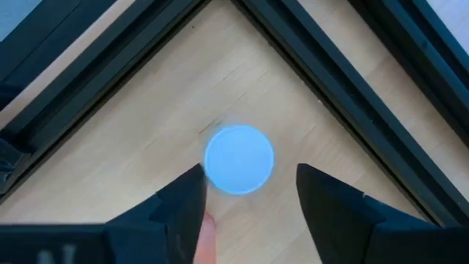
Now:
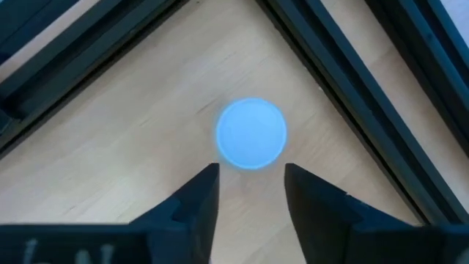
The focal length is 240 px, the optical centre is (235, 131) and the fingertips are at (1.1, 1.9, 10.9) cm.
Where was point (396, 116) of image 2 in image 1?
[397, 123]
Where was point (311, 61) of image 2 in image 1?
[307, 76]
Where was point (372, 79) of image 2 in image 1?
[369, 89]
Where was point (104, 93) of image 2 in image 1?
[108, 121]
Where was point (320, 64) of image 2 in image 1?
[316, 77]
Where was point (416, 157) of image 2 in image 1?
[421, 163]
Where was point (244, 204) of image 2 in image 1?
[250, 221]
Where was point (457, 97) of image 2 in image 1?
[458, 101]
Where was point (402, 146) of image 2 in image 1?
[406, 153]
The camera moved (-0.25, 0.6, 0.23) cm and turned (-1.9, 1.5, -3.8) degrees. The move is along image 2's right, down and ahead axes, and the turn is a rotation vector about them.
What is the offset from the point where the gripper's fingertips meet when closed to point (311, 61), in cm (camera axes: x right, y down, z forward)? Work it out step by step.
Match in image 1: (307, 76)
Lens distortion: small
Corrected for the turn = (307, 76) rotated by (1.9, -1.5, 3.8) degrees = (304, 73)
Shift in y = 73 − 61 = 12 px
Pixels from centre = 73 − 131 = -58 px
Depth = (focal length × move down − pixels from centre × move ahead) / shift = (240 × 0.6 − (-58) × 0.23) / 12 = (144 − (-13.34)) / 12 = 157.34 / 12 = 13.1 cm
Right of the camera = (x − centre x) × depth / focal length = (311 − 235) × 13.1 / 240 = 4.1 cm
Down from the camera = (y − centre y) × depth / focal length = (61 − 131) × 13.1 / 240 = -3.8 cm
Offset = (right, down, depth) − fingertips = (4.1, -3.8, 13.1) − (1.1, 1.9, 10.9) = (3.0, -5.7, 2.2) cm
Is that point where the fingertips would close? no
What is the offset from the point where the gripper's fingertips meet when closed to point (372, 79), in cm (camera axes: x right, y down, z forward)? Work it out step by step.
Match in image 1: (369, 89)
Lens distortion: small
Corrected for the turn = (369, 89) rotated by (1.9, -1.5, 3.8) degrees = (364, 90)
Shift in y = 90 − 79 = 11 px
Pixels from centre = 90 − 131 = -41 px
Depth = (focal length × move down − pixels from centre × move ahead) / shift = (240 × 0.6 − (-41) × 0.23) / 11 = (144 − (-9.43)) / 11 = 153.43 / 11 = 13.9 cm
Right of the camera ≈ 8.1 cm
Down from the camera ≈ -3.0 cm
Offset = (right, down, depth) − fingertips = (8.1, -3.0, 13.9) − (1.1, 1.9, 10.9) = (7.0, -4.9, 3.0) cm
Is that point where the fingertips would close? no
